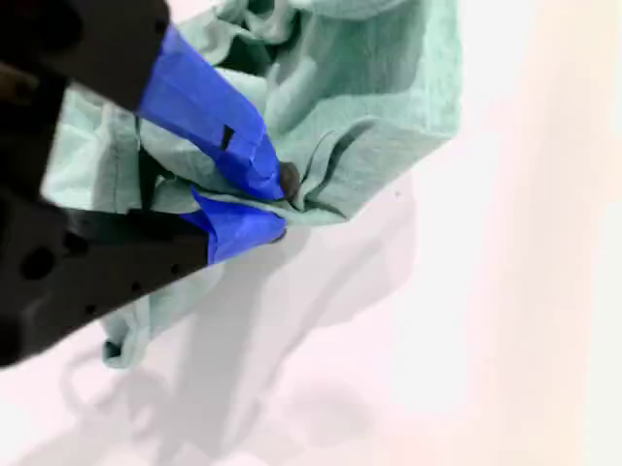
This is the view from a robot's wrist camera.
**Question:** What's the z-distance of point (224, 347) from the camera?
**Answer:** 199 mm.

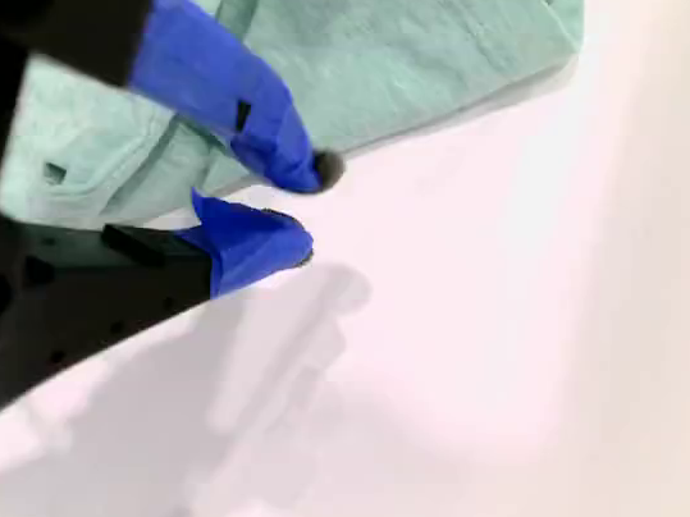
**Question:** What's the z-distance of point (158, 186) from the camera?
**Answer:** 197 mm.

